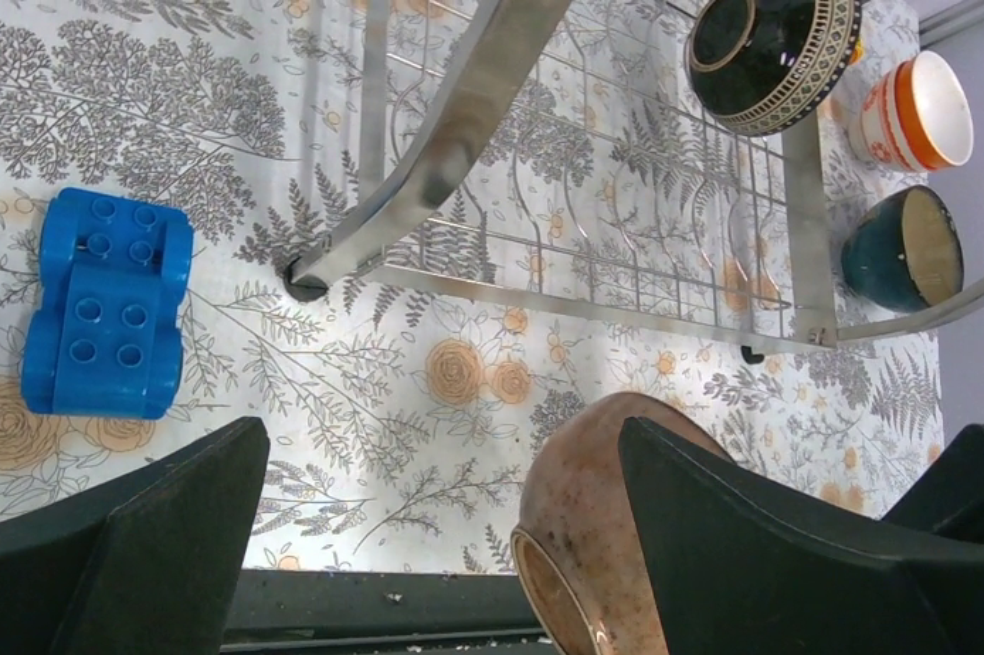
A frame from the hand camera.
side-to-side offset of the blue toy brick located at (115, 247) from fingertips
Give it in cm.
14.3cm left
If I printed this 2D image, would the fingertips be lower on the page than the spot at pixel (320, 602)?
No
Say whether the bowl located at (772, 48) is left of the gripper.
No
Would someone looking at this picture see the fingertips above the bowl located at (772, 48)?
No
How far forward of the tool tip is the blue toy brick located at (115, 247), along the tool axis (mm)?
117mm
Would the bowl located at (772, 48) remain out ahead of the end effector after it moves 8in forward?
Yes
